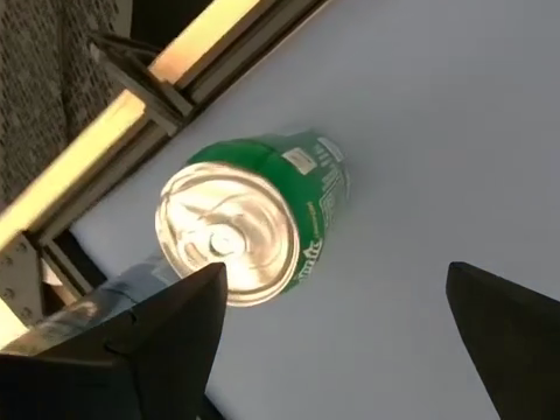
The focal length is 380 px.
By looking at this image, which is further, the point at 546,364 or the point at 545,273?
the point at 545,273

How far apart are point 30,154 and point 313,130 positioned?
548 millimetres

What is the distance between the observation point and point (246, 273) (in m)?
0.130

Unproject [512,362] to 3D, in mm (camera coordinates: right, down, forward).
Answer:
(49, 32, 75)

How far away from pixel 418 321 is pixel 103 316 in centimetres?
18.8

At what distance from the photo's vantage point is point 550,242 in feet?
0.699

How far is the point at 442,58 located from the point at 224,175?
0.155 metres

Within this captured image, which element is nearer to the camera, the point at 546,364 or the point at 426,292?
the point at 546,364

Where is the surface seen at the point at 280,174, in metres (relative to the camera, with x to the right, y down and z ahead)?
(0.000, -0.012, 0.131)

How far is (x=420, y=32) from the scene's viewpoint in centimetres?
20.8

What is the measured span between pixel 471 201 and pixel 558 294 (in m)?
0.079

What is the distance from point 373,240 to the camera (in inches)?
9.47

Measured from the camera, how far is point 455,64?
0.679ft

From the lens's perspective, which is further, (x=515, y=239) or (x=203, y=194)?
(x=515, y=239)

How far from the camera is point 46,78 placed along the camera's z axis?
0.570 m

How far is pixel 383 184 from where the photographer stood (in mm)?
231

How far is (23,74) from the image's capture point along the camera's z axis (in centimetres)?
57.7

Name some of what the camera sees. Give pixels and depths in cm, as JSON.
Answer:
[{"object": "upright green can", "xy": [252, 222], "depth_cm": 12.6}]
